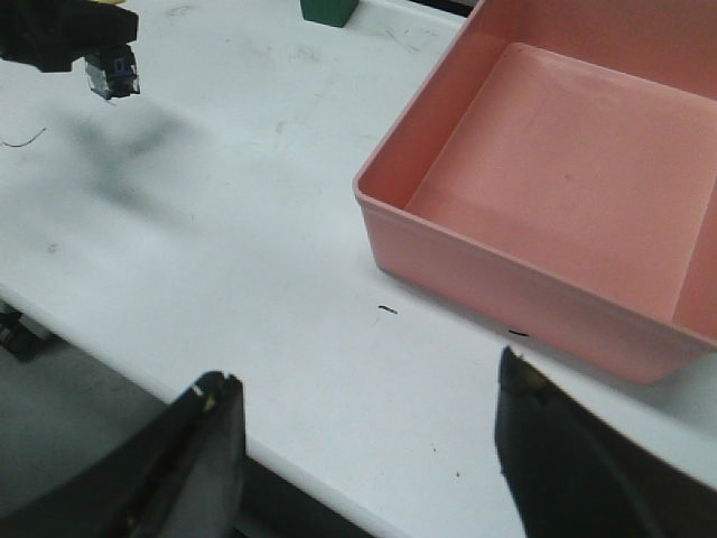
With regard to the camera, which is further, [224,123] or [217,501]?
[224,123]

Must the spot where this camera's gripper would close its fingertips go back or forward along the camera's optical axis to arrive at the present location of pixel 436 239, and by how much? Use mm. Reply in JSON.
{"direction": "forward", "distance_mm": 233}

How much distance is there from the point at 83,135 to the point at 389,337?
0.362m

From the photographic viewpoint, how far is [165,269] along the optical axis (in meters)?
0.455

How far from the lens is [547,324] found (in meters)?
0.372

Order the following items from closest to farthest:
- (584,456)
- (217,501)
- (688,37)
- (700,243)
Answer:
1. (584,456)
2. (217,501)
3. (700,243)
4. (688,37)

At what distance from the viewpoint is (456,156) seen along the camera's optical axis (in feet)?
1.622

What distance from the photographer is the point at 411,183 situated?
462 millimetres

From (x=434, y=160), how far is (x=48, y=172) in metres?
0.355

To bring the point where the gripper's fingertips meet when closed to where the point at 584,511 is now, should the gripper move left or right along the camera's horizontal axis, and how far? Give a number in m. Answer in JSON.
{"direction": "right", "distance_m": 0.028}

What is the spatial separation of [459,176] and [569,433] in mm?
415

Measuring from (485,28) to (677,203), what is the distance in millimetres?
216

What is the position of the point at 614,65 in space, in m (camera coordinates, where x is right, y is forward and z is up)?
(0.248, 0.533, 0.182)

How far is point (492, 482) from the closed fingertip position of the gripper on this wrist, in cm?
27.9

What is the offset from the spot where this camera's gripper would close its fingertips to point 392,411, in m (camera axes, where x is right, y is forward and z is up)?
(0.023, 0.267, -0.076)

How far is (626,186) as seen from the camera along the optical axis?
0.467 meters

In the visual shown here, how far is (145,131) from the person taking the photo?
53.7 cm

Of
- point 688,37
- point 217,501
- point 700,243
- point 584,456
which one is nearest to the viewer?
point 584,456

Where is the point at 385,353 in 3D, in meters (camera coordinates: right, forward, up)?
(0.023, 0.406, -0.072)

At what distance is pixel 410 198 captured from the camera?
47.3cm

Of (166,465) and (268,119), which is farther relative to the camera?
(268,119)

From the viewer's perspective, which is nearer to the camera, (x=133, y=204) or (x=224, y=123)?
(x=133, y=204)

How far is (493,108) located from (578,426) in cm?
47.7

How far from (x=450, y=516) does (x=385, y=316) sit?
14.2 centimetres

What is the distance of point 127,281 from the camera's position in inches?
17.73

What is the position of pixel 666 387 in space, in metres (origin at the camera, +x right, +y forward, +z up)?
(0.213, 0.381, -0.090)

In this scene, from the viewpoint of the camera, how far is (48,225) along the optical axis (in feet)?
1.588
